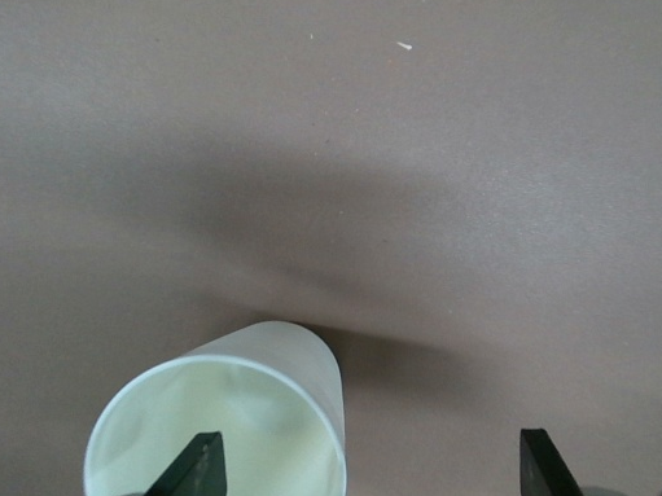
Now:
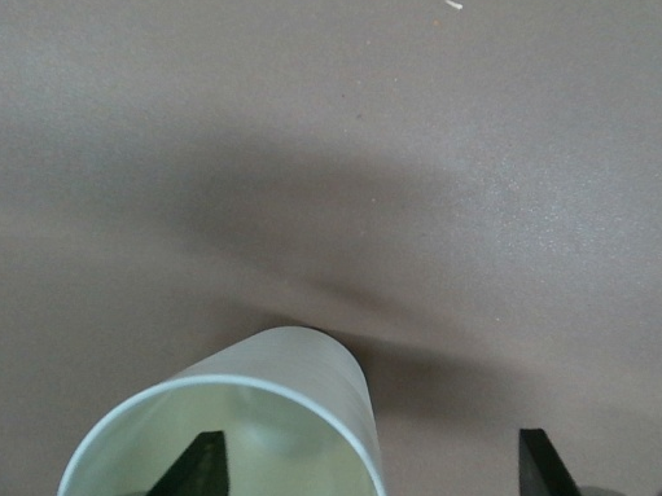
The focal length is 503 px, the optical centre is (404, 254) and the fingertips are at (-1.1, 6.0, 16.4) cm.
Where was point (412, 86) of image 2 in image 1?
[372, 114]
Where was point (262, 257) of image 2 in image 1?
[252, 253]
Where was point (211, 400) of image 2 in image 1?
[210, 379]
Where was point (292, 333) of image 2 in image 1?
[282, 325]
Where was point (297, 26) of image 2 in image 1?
[272, 66]
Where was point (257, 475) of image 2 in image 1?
[248, 447]
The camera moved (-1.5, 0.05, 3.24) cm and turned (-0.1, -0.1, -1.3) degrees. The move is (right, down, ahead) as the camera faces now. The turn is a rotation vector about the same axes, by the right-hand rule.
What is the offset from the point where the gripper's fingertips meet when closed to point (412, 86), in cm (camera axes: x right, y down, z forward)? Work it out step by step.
Match in image 1: (372, 114)
Lens distortion: small
With the camera's turn undone = (372, 114) rotated by (0.1, 0.1, 1.3) degrees = (376, 112)
Disparity in x = 376 − 412 = -36 px
Pixels from centre = 376 − 404 = -28 px
Depth = (focal length × move right − pixels from centre × move ahead) ÷ disparity = (503 × (-1.5) − (-28) × 3.24) ÷ (-36) = (-754.5 − (-90.72)) ÷ (-36) = -663.78 ÷ (-36) = 18.4 cm
Right of the camera = (x − centre x) × depth ÷ focal length = (412 − 404) × 18.4 ÷ 503 = 0.3 cm
Down from the camera = (y − centre y) × depth ÷ focal length = (86 − 254) × 18.4 ÷ 503 = -6.1 cm
Offset = (right, down, depth) − fingertips = (0.3, -6.1, 18.4) − (-1.1, 6.0, 16.4) = (1.4, -12.1, 2.0) cm
Between the fingers? no
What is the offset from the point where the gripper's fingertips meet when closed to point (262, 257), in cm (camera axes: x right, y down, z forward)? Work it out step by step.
Match in image 1: (252, 253)
Lens distortion: small
With the camera's turn undone = (252, 253) rotated by (0.1, 0.1, 1.3) degrees = (253, 249)
Disparity in x = 253 − 262 = -9 px, too small to triangulate
Depth ≈ 18.5 cm
Right of the camera = (x − centre x) × depth ÷ focal length = (262 − 404) × 18.5 ÷ 503 = -5.2 cm
Down from the camera = (y − centre y) × depth ÷ focal length = (257 − 254) × 18.5 ÷ 503 = 0.1 cm
Offset = (right, down, depth) − fingertips = (-5.2, 0.1, 18.5) − (-1.1, 6.0, 16.4) = (-4.1, -5.9, 2.1) cm
Between the fingers? no
